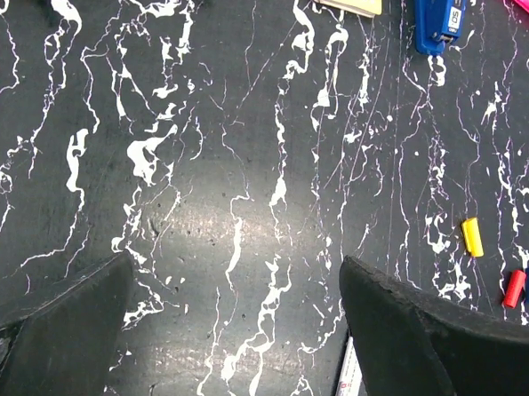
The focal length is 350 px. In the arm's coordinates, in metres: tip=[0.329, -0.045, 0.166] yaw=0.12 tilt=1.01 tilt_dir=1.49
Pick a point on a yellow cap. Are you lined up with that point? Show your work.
Yellow cap: pixel (473, 236)
Going straight down, the gripper lands at: (182, 256)
Offset right in the image: about 0.313 m
Offset up in the image: about 0.022 m
Image right, in the arm's axes = (cos(yaw), sin(yaw)) = (cos(0.12), sin(0.12)) = (0.993, 0.120)
Image up, in the arm's axes = (-sin(yaw), cos(yaw)) = (-0.120, 0.993)
Move = offset right * image right + offset up * image up = 0.313 * (0.993, 0.120) + 0.022 * (-0.120, 0.993) = (0.308, 0.059) m
Goal = tip + move = (0.329, -0.045) + (0.308, 0.059) = (0.637, 0.014) m
Length of the move = sqrt(0.308^2 + 0.059^2) = 0.314 m
Lined up (within 0.02 m)? 0.314 >= 0.02, so no
